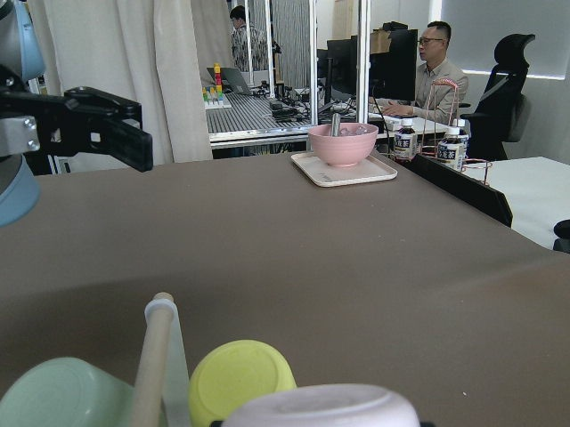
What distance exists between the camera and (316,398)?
4.76 inches

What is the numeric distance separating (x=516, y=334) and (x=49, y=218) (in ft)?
2.935

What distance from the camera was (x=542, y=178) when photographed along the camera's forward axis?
127.9 cm

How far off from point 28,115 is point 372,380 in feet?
1.245

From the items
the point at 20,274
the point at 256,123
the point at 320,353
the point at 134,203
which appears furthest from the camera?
the point at 256,123

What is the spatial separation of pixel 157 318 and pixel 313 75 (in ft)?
5.974

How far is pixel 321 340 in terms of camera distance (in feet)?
1.589

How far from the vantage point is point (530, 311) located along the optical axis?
514mm

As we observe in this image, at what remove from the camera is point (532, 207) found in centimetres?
106.5

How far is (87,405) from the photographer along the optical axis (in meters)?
0.208

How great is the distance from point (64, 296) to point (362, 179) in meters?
0.692

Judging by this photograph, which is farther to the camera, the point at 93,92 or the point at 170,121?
the point at 170,121

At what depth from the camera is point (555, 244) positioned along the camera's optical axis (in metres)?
0.670

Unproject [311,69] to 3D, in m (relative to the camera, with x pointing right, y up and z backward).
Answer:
(0.116, 0.658, -1.900)

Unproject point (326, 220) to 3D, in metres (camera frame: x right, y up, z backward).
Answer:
(0.080, -0.016, -0.814)

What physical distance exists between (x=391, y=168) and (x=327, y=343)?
27.18 inches

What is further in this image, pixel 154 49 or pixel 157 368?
pixel 154 49

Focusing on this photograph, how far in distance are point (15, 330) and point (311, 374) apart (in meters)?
0.387

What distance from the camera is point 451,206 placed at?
0.847 m

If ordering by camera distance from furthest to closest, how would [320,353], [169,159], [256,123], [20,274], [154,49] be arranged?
[256,123], [169,159], [154,49], [20,274], [320,353]

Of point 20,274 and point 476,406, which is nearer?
point 476,406

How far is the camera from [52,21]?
163.9 cm

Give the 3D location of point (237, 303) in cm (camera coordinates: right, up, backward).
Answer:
(-6.7, -12.5, -56.2)
